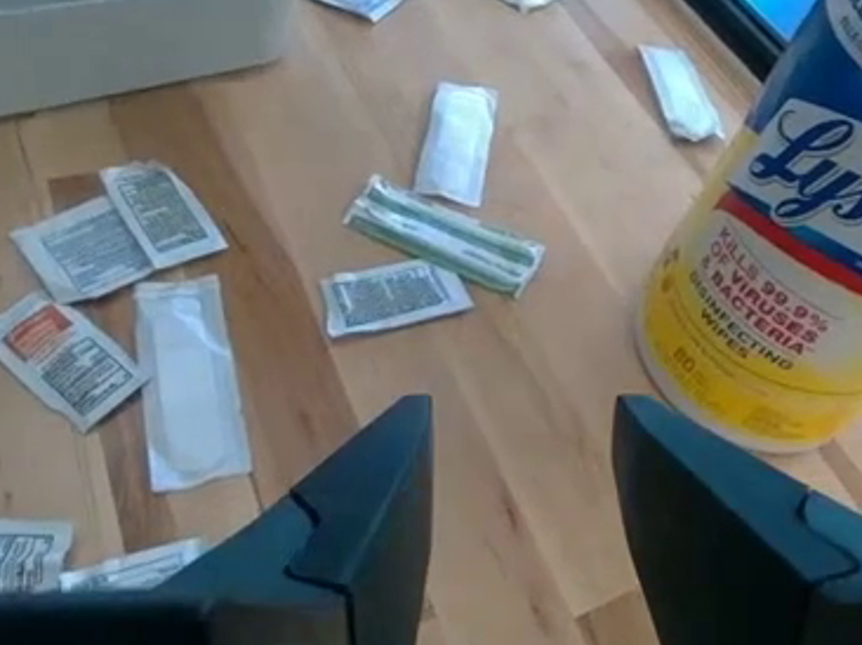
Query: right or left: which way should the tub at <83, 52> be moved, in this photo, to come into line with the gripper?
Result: right
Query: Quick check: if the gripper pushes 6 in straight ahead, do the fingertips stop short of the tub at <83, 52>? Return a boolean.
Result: true
